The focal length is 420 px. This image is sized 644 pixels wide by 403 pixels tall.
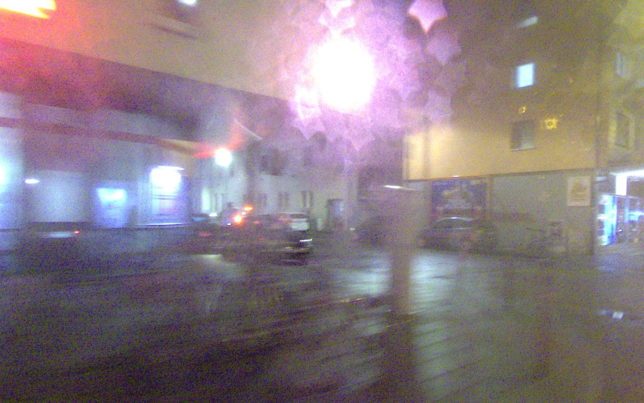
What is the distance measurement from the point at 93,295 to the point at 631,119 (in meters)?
21.4

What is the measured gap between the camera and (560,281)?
9493mm

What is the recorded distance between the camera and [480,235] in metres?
17.3

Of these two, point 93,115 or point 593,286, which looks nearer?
point 93,115

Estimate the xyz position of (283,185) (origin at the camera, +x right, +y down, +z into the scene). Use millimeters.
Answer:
(-3538, -1439, 39520)

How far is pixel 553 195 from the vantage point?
18396mm

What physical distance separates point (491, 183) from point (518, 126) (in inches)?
113

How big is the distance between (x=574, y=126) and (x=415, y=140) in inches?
350

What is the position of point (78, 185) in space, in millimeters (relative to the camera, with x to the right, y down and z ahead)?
(-4097, -249, 7413)

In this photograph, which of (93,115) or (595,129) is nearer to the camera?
(93,115)

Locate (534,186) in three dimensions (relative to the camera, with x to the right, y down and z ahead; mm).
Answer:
(9790, -654, 19100)

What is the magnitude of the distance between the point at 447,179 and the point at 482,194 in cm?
237

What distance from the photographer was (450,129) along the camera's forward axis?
22.9m

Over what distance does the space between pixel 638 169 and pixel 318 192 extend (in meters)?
21.9

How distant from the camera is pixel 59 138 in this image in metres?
7.29

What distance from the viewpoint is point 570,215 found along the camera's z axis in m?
17.8

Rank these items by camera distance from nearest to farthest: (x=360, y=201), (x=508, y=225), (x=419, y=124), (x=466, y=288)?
1. (x=419, y=124)
2. (x=466, y=288)
3. (x=508, y=225)
4. (x=360, y=201)

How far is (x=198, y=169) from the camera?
9905 millimetres

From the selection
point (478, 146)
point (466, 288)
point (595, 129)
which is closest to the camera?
point (466, 288)

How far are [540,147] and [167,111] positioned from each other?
16596 mm

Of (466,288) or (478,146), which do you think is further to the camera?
(478,146)

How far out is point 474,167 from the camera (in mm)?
21511

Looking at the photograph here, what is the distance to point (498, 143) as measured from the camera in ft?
67.4
